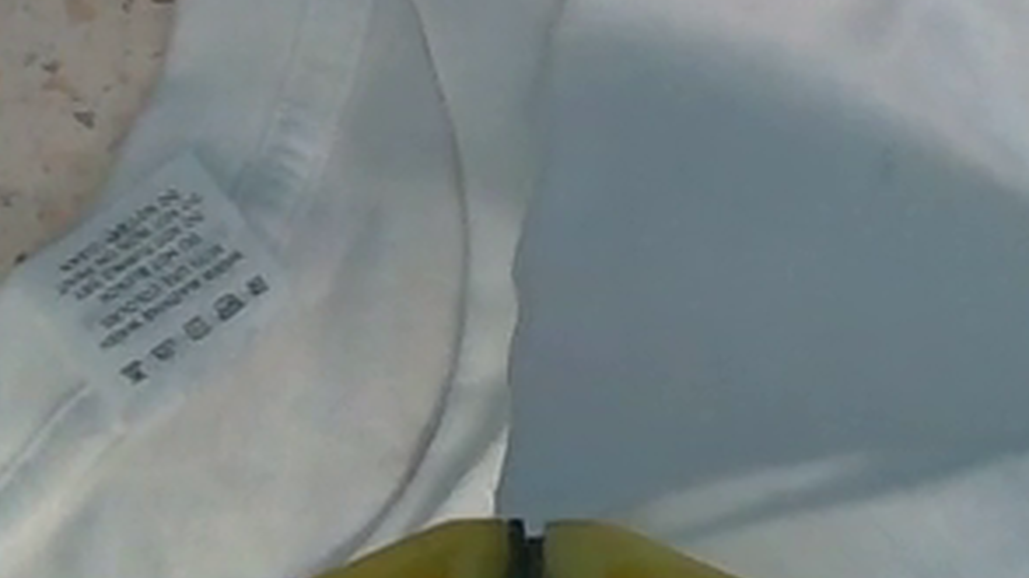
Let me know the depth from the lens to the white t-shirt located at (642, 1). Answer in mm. Approximately 217 millimetres.
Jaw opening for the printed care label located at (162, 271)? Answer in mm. Approximately 29 millimetres.
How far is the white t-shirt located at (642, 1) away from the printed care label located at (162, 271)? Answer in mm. Approximately 84 millimetres.
